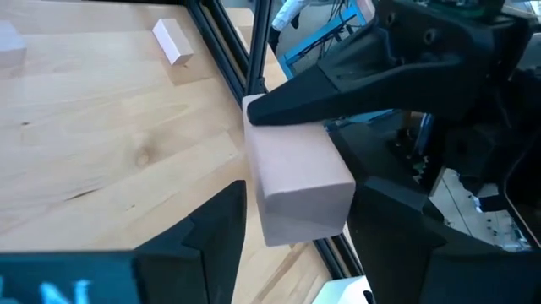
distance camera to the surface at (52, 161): 27.9 centimeters
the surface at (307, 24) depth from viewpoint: 189.7 centimeters
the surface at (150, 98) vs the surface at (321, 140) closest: the surface at (321, 140)
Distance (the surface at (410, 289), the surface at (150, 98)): 38.9 centimeters
